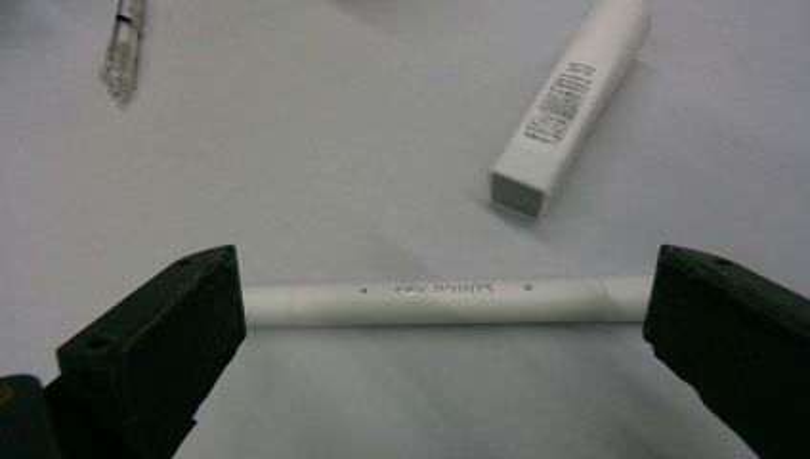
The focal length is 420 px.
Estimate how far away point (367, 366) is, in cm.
12.5
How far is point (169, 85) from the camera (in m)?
0.206
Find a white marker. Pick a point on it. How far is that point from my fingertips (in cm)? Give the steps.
Where the fingertips would meet: pixel (437, 253), depth ≈ 11.2 cm
White marker: pixel (581, 299), depth ≈ 11.4 cm
Forward = object depth − fingertip depth = 11.4 − 11.2 = 0.2 cm
Right of the fingertips ≈ 4.0 cm
Down from the fingertips ≈ 1.3 cm
Distance = √(forward² + right² + down²) = √(0.2² + 4.0² + 1.3²) = 4.2 cm
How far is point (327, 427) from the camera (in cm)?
11.8
